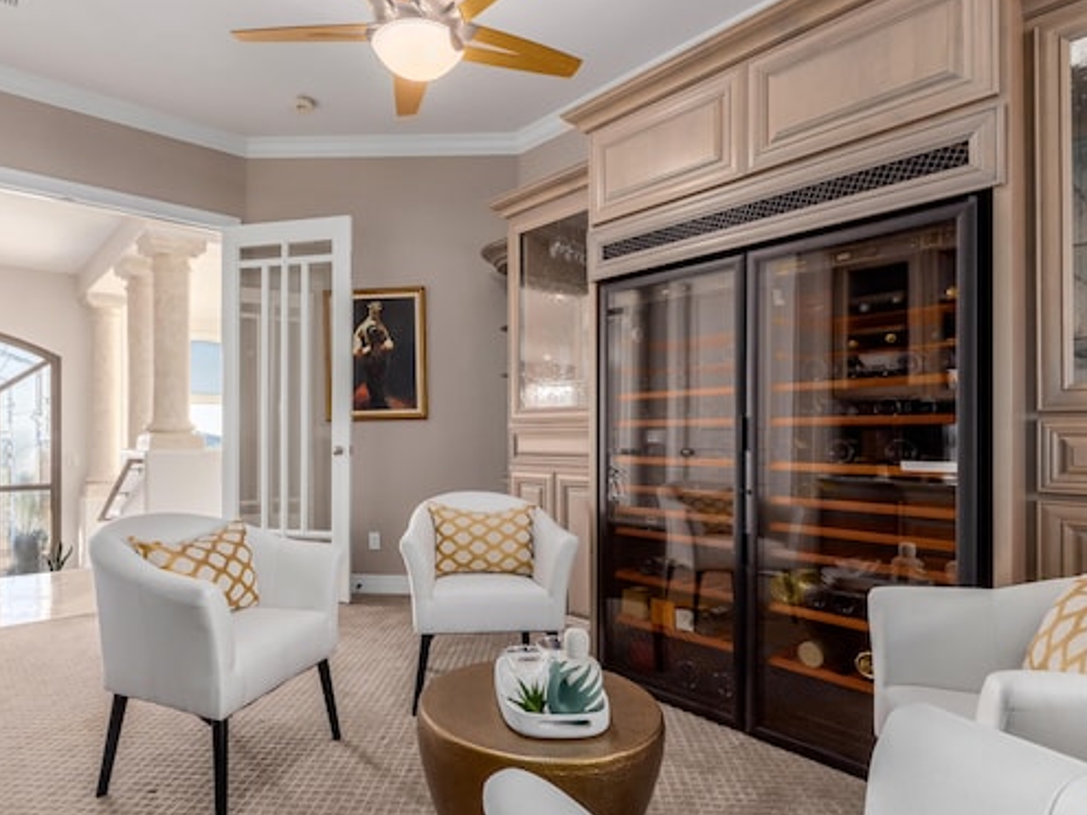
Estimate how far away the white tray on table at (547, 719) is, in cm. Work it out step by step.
Endpoints: (496, 699), (608, 699)
Real size ~ 25.1 cm
Size in pixels = 608 - 496 = 112 px
Focal length ~ 730 px
Distance = focal length * real size / size in pixels = 730 * 25.1 / 112 = 163.6 cm
